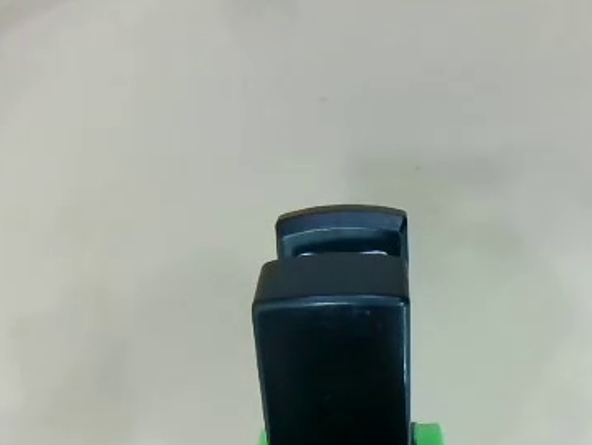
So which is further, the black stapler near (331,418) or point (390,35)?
Point (390,35) is farther.
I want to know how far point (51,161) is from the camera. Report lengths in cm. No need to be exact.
The camera is 31 cm from point (51,161).
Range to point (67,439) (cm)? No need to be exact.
Roughly 36 cm.
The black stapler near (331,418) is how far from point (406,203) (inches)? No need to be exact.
It's about 9 in.
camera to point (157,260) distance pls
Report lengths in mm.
Point (157,260) sits about 324 mm away.
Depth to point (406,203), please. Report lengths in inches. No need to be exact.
12 in, roughly.
